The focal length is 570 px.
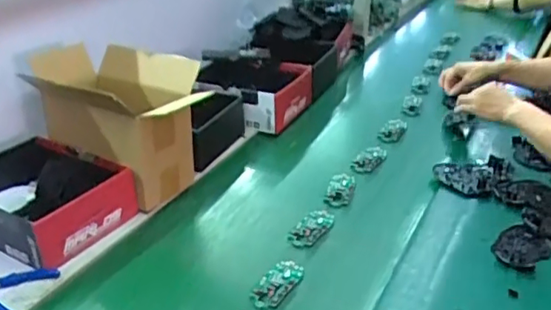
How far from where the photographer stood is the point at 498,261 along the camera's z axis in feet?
2.74

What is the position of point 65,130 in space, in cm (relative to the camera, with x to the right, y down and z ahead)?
(-32.3, -3.8, 87.8)

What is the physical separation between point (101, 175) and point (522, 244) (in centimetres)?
64.4

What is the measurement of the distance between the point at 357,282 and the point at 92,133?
449 millimetres

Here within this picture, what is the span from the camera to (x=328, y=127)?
3.798 ft

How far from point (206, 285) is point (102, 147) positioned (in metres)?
0.26

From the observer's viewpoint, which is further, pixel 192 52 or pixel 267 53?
pixel 192 52

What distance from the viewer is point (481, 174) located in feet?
3.32

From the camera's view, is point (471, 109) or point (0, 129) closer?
point (0, 129)

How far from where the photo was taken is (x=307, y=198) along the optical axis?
37.34 inches

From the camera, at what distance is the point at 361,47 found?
123.6 cm

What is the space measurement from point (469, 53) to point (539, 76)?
36.0 centimetres

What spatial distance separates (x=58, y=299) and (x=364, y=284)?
423mm

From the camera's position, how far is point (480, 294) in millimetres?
780

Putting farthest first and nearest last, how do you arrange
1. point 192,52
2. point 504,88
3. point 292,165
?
point 192,52 → point 504,88 → point 292,165

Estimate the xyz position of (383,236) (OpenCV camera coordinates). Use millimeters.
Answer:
(171, 130, 909)

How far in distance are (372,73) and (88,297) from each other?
80.1 cm

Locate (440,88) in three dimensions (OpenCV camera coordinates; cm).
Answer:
(37.5, -15.1, 129.9)

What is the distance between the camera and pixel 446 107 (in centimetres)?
127.5

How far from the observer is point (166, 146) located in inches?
33.45

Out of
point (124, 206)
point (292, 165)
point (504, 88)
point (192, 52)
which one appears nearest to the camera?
point (124, 206)

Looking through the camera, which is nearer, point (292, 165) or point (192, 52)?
point (292, 165)

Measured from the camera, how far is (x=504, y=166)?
1.03 metres
